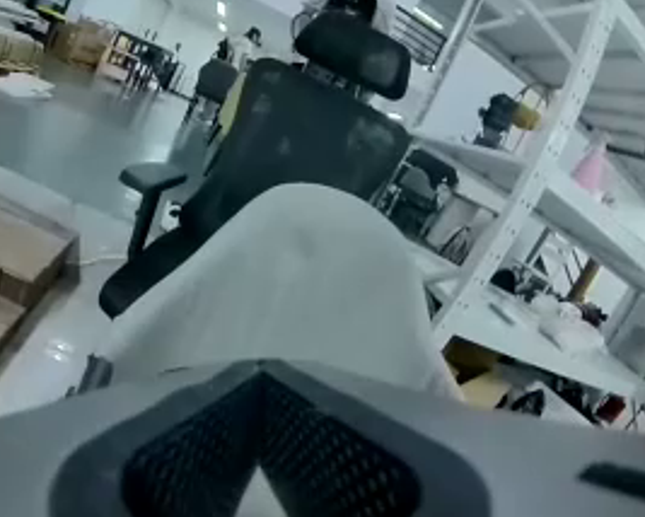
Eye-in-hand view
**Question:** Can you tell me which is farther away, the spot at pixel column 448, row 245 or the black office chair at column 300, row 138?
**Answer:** The spot at pixel column 448, row 245.

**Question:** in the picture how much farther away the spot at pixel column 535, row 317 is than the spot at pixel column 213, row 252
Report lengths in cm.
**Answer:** 73.4 cm.

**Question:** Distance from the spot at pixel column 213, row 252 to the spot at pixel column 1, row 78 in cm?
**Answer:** 241.4 cm.

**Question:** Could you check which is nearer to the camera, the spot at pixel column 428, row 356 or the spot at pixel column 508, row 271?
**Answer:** The spot at pixel column 428, row 356.

